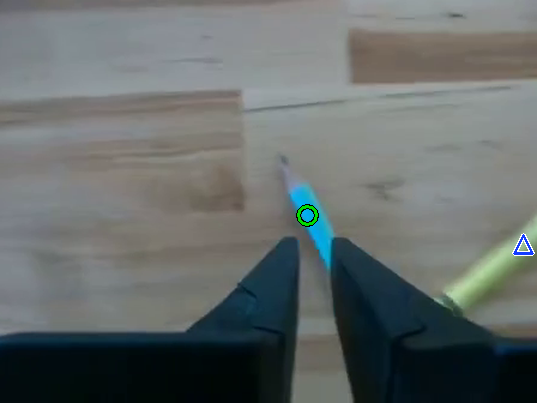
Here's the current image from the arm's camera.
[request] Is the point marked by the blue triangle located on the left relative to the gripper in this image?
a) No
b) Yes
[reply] a) No
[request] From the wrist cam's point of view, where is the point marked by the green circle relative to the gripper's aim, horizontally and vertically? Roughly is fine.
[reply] 2 millimetres to the left and 1 millimetre up
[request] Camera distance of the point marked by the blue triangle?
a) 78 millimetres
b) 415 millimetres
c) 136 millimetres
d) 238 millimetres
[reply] c) 136 millimetres
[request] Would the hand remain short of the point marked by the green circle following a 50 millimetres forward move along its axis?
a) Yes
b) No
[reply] b) No
